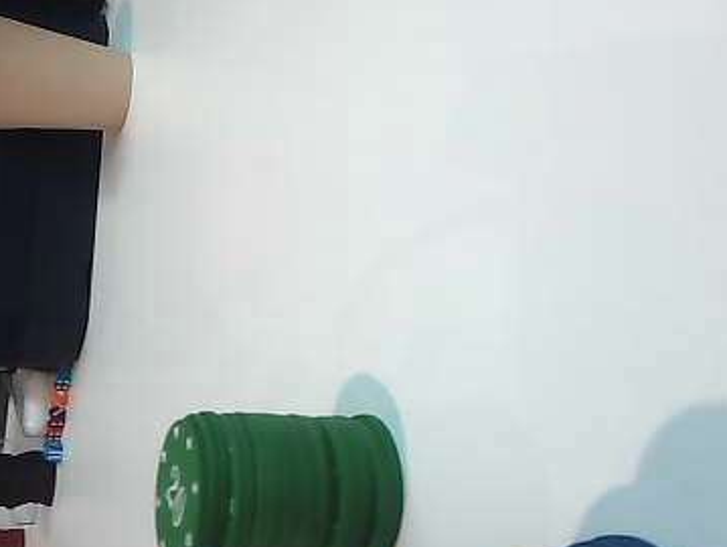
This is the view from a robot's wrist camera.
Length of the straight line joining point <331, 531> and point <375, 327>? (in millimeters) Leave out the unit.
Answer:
57
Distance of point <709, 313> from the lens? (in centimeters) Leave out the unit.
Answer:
16.0
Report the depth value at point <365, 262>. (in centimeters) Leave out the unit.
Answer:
26.8
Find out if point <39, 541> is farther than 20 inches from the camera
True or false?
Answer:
True
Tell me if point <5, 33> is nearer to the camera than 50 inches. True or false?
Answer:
True
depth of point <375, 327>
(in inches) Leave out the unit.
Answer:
10.2
